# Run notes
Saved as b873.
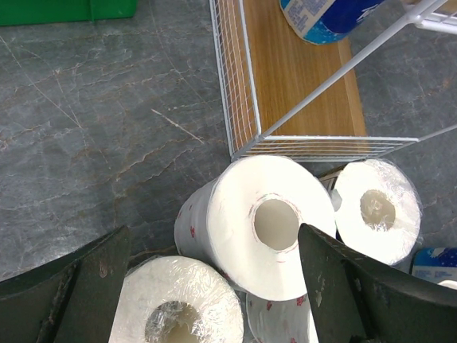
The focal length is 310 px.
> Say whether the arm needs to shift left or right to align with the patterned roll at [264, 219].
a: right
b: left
a
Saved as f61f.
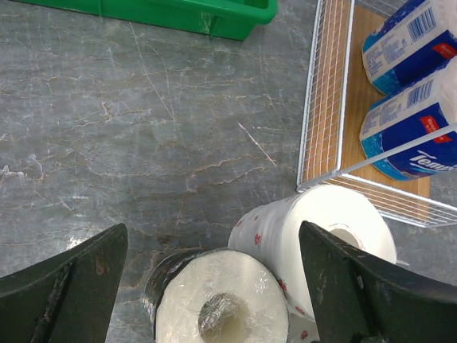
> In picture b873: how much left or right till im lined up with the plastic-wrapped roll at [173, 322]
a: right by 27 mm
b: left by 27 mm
b
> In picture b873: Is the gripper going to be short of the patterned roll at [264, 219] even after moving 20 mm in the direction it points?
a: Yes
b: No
a
